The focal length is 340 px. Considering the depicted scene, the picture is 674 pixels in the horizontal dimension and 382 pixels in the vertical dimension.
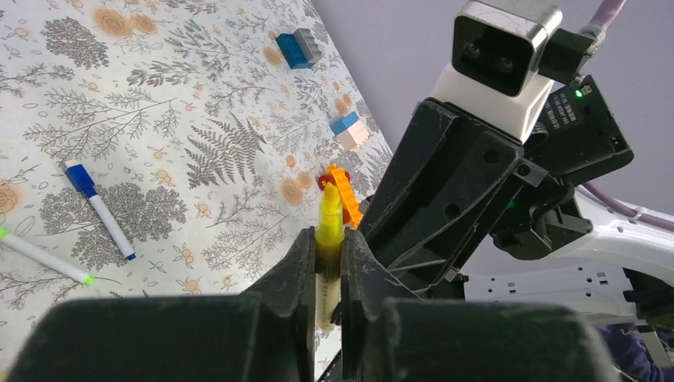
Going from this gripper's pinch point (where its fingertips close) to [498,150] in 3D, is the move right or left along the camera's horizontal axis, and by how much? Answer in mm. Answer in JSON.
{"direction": "right", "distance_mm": 80}

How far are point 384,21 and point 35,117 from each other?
0.669 m

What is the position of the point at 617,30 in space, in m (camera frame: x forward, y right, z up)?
(0.587, 0.483, 0.284)

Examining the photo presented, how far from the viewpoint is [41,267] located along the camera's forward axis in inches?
11.37

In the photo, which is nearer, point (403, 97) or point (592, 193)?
point (592, 193)

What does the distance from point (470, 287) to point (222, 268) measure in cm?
35.2

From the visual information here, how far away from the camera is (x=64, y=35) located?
14.52 inches

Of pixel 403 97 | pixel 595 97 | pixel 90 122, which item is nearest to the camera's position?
pixel 595 97

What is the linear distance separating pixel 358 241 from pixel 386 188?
71 millimetres

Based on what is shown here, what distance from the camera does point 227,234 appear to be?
430 millimetres

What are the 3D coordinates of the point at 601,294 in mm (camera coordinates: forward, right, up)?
(409, 318, -120)

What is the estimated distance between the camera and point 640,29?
57.1 cm

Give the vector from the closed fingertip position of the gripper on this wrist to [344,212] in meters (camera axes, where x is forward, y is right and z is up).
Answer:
(0.435, 0.012, -0.012)

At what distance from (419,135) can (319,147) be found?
1.500 feet

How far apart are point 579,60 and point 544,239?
0.173 m

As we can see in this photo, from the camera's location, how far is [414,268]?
0.203 metres

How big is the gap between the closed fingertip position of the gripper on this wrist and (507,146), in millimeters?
95

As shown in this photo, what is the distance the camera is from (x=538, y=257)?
0.291 meters

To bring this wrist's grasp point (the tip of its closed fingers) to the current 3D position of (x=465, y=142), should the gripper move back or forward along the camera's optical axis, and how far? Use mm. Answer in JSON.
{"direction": "forward", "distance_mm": 32}

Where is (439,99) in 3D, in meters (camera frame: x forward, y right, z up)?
(0.200, 0.060, 0.056)

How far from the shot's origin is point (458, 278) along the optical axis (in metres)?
0.522

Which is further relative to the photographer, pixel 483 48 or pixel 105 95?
pixel 105 95

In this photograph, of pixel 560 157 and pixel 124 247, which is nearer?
pixel 560 157

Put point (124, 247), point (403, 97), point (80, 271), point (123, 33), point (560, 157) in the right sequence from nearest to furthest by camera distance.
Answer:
point (560, 157) < point (80, 271) < point (124, 247) < point (123, 33) < point (403, 97)

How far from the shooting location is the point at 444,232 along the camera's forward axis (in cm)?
19.3

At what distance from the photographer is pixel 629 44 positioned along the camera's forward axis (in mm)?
584

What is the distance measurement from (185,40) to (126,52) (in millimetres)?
96
